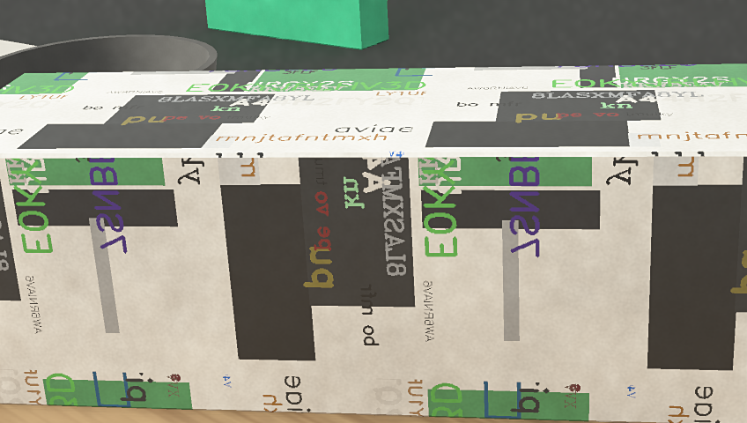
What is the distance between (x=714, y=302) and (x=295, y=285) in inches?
3.50

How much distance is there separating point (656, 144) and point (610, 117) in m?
0.02

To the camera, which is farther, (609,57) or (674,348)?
(609,57)

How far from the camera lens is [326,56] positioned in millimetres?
3052

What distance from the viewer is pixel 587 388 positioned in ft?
0.90

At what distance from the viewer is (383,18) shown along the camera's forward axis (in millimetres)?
3137

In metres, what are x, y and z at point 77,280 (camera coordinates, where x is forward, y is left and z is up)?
(0.282, 0.066, -0.015)

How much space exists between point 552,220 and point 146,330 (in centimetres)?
9.5

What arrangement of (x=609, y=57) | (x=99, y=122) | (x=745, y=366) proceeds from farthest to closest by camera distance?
(x=609, y=57) → (x=99, y=122) → (x=745, y=366)

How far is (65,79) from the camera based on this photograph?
12.94 inches

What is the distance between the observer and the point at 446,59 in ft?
9.74

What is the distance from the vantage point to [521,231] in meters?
0.26

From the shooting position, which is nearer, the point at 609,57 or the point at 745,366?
the point at 745,366

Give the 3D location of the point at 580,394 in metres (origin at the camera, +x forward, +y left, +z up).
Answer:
(0.274, -0.045, -0.040)

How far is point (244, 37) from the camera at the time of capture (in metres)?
3.29

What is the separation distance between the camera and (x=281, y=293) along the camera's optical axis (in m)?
0.28

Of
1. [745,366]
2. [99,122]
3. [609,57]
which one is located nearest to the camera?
[745,366]

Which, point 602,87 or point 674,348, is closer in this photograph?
point 674,348

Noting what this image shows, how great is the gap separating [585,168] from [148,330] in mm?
104

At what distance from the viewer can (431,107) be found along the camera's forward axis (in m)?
0.29

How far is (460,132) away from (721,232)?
0.06 m

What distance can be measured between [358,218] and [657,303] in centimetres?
6.5

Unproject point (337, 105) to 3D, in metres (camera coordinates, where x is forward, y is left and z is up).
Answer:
(0.294, 0.008, 0.025)
